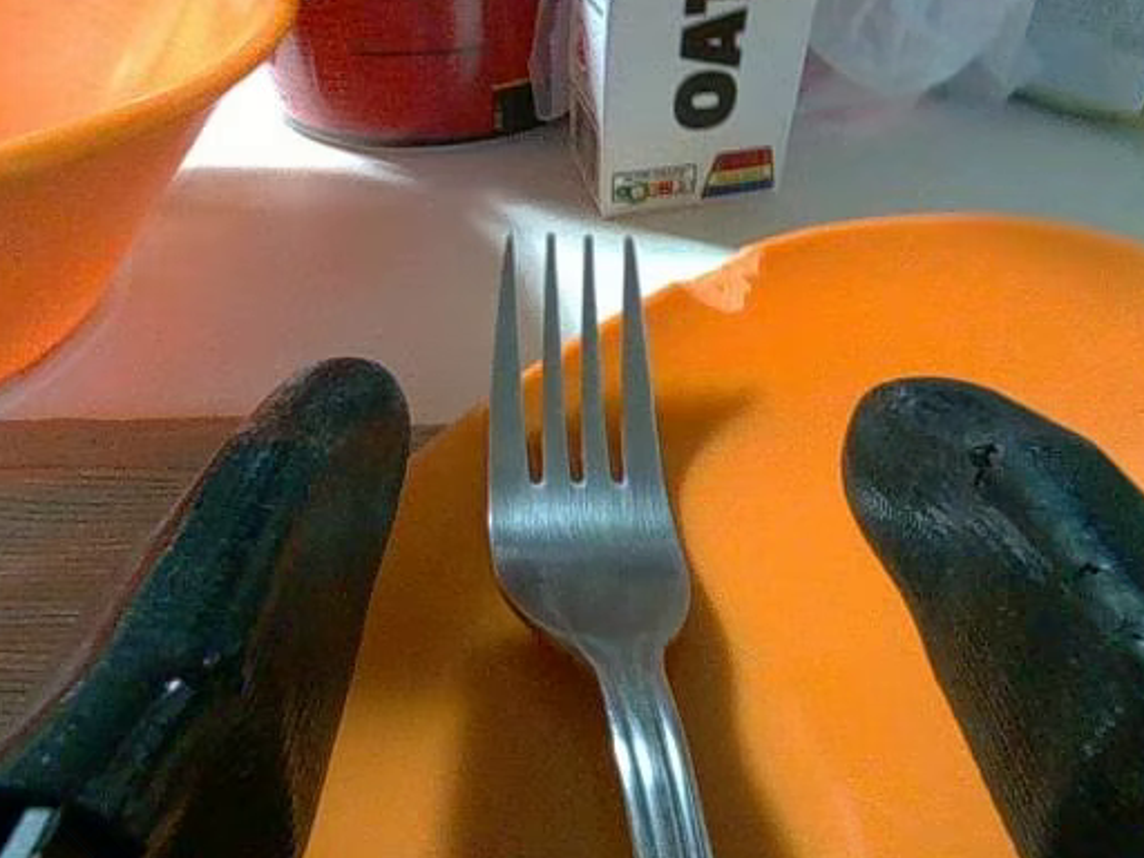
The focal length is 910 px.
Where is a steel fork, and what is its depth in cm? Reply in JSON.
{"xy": [584, 537], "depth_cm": 11.8}
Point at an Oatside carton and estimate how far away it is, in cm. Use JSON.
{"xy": [707, 3], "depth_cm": 18.4}
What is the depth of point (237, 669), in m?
0.06
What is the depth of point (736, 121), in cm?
20.4
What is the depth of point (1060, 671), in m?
0.07
